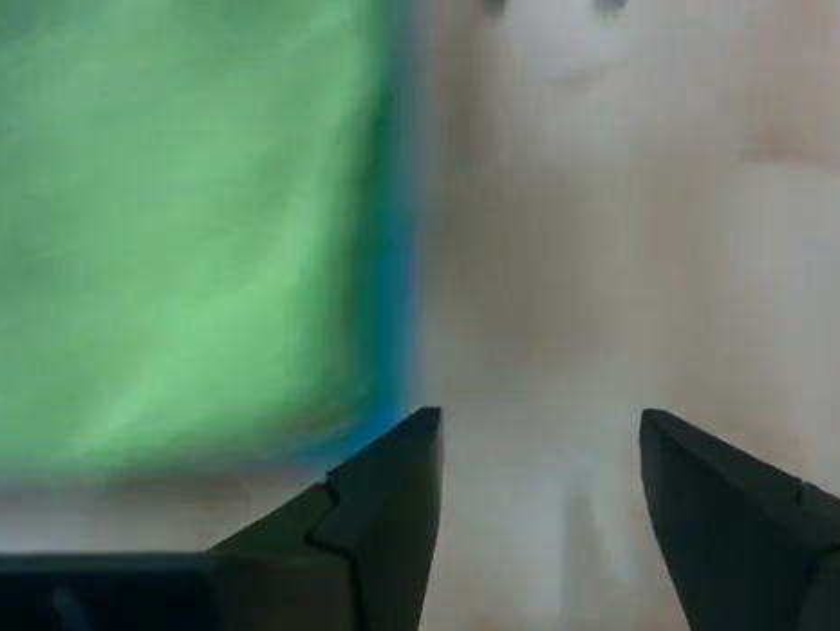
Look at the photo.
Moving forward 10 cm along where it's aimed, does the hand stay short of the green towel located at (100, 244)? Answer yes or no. No.
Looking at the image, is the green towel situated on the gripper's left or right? Left.
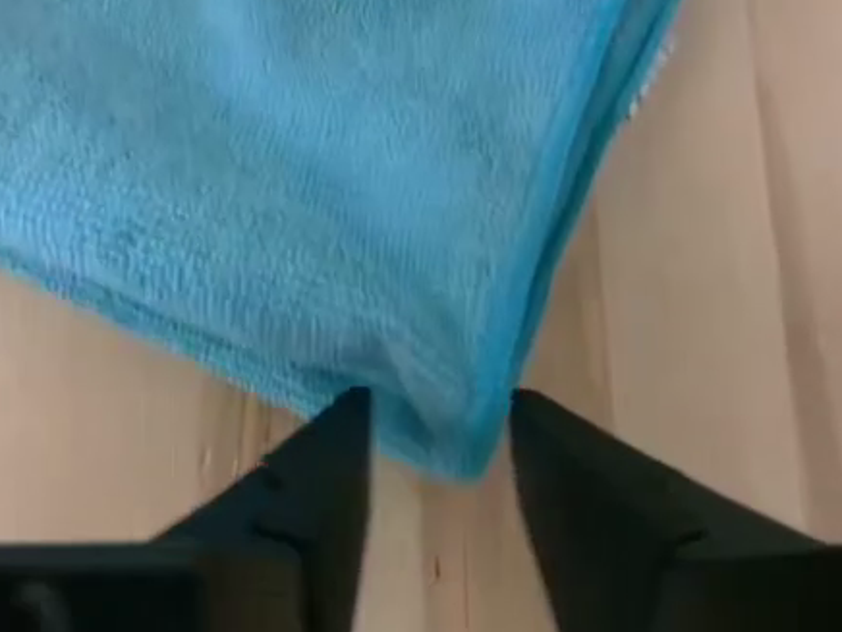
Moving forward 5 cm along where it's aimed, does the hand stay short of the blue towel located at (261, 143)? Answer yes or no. No.
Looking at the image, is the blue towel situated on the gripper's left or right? Left.
